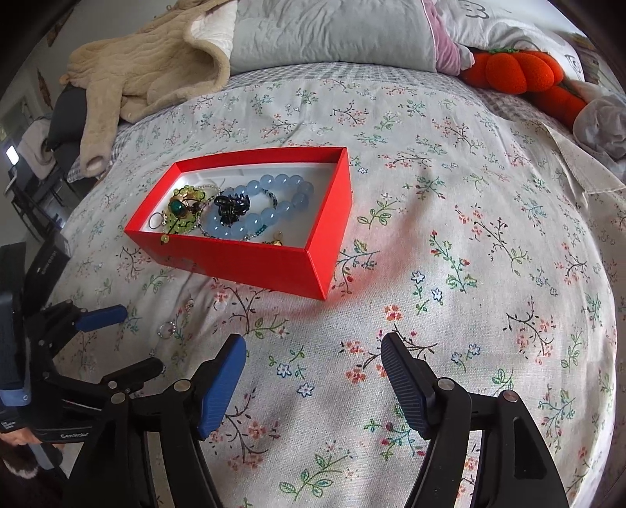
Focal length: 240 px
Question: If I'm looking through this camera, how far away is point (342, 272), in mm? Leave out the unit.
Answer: 171

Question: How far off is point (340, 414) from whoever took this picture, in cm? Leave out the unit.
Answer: 12.2

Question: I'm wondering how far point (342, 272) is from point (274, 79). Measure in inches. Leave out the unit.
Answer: 17.4

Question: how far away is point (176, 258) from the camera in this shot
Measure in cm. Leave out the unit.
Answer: 17.5

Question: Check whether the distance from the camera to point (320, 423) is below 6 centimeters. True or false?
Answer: false

